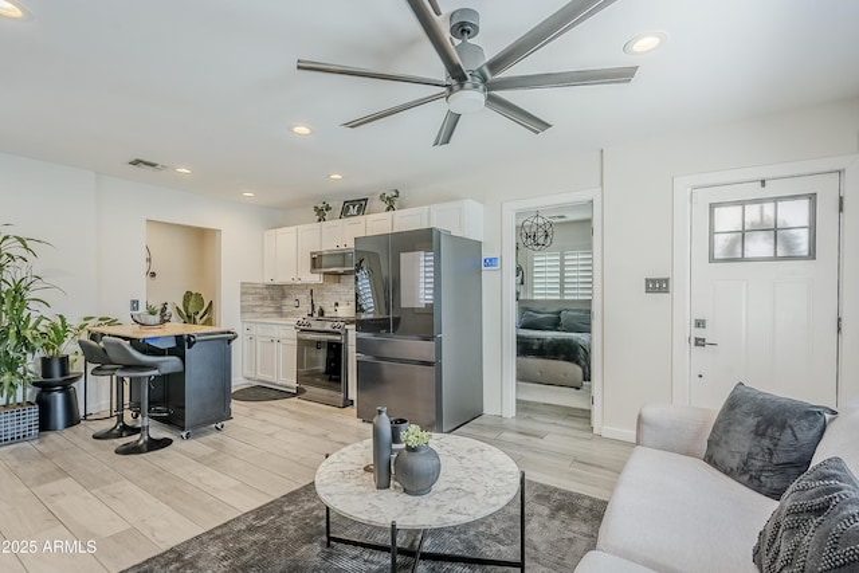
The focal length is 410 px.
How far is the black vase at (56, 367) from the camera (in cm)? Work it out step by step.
Endpoints: (40, 367), (69, 367)
Actual span: about 26.6 cm
Span in pixels = 69 - 40 = 29 px
Depth = focal length * actual span / span in pixels = 410 * 26.6 / 29 = 376.1 cm
